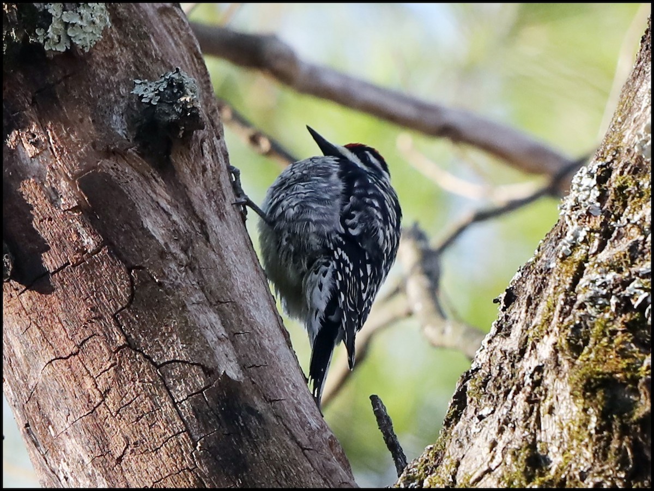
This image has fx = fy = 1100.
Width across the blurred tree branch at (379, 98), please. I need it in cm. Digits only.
2.6
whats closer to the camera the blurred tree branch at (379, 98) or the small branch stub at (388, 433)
small branch stub
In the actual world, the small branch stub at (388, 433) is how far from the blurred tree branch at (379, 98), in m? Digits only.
0.519
